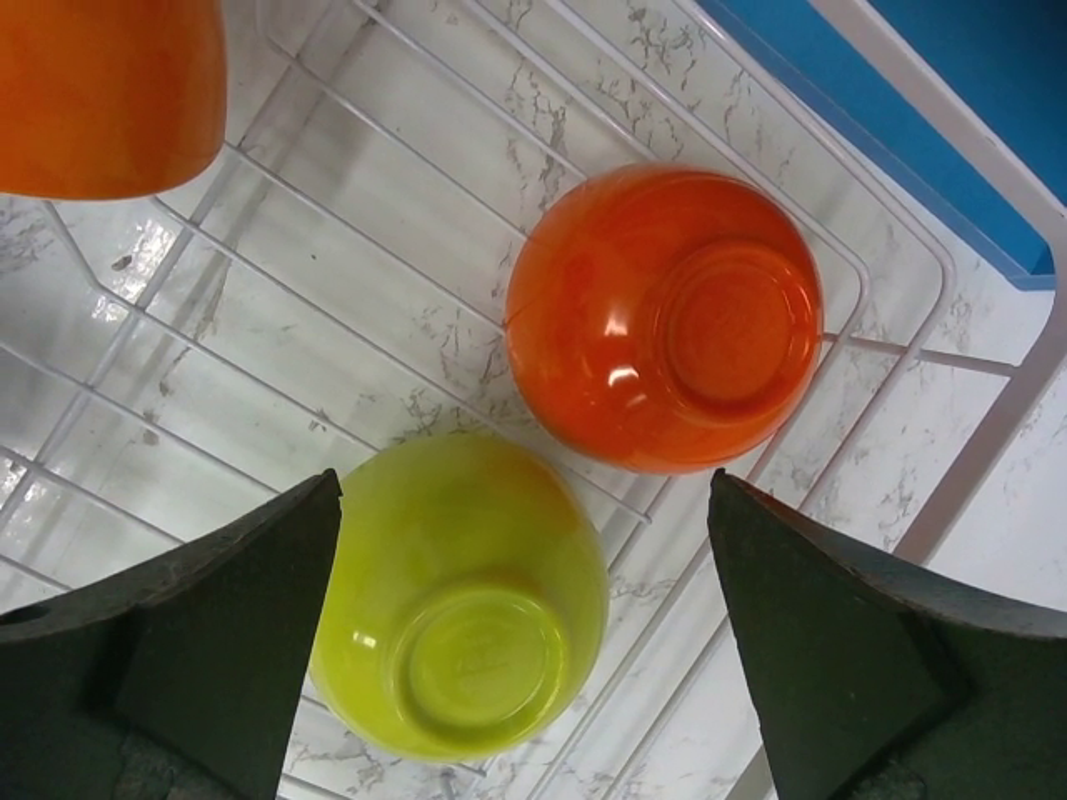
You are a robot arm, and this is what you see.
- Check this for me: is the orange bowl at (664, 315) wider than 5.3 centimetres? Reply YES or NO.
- YES
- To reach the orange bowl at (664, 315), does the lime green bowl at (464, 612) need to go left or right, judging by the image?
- Right
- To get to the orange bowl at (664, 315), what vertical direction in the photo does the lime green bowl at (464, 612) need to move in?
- Up
